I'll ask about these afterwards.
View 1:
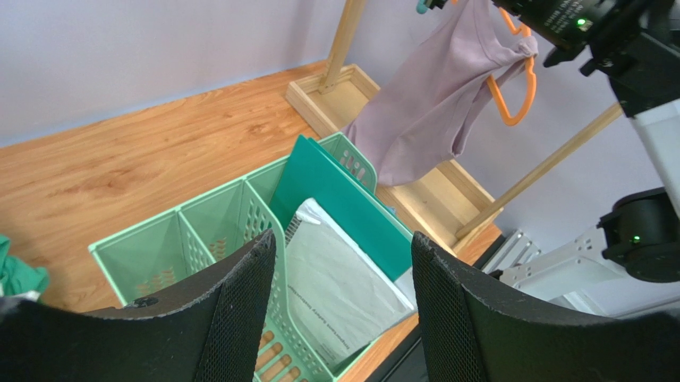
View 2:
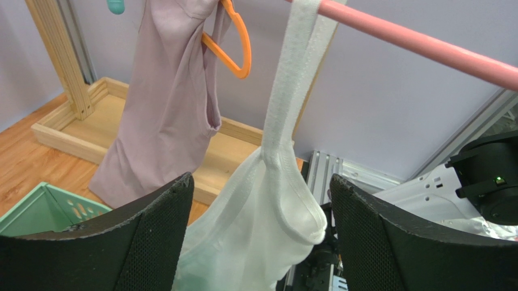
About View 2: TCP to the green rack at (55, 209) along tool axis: 4.7 cm.
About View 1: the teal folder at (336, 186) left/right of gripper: Left.
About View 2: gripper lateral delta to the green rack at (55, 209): Left: 22.7 cm.
